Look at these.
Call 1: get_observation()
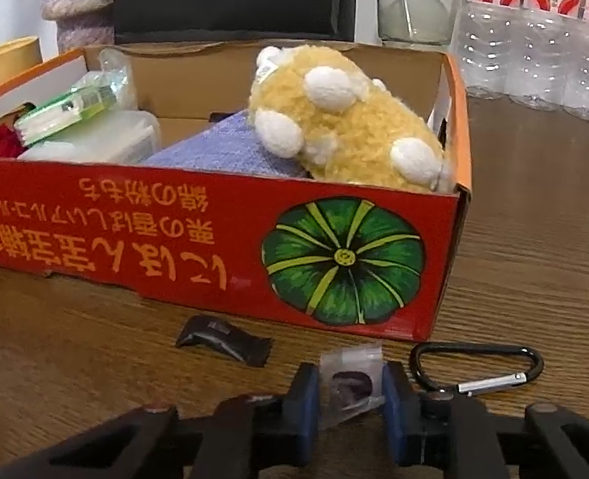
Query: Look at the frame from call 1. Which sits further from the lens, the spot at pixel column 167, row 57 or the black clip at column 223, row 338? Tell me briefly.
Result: The spot at pixel column 167, row 57 is further.
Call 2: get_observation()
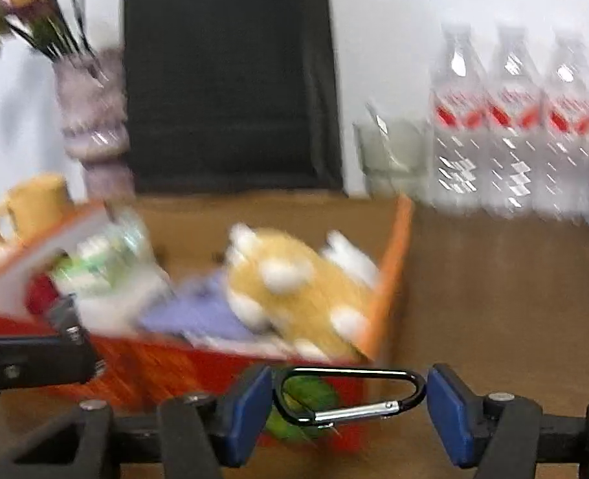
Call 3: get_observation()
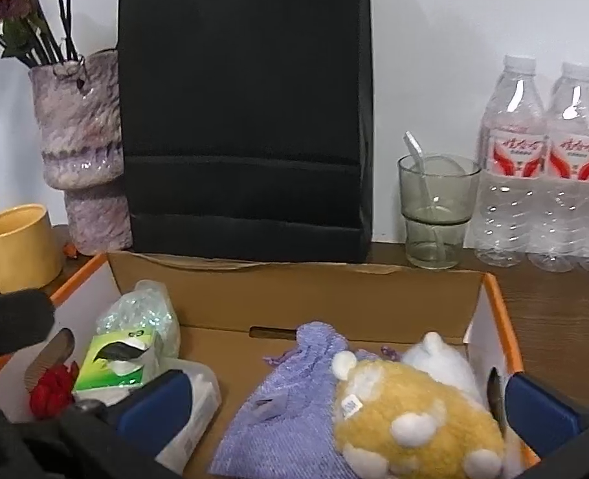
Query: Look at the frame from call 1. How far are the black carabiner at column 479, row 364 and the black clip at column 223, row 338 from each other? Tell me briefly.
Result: It comes to 10.4 centimeters.
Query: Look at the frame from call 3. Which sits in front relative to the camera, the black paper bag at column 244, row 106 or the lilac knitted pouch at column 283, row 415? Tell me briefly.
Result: It looks like the lilac knitted pouch is nearer.
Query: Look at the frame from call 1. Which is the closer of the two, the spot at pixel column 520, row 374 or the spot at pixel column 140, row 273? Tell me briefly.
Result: The spot at pixel column 520, row 374 is the nearer one.
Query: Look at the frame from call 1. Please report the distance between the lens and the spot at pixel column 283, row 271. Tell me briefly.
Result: 18.4 centimeters from the camera.
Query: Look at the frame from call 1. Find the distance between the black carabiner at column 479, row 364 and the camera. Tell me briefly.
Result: Approximately 18.1 centimeters.
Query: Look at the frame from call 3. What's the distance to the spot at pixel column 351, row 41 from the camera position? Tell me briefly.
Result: About 37.8 centimeters from the camera.
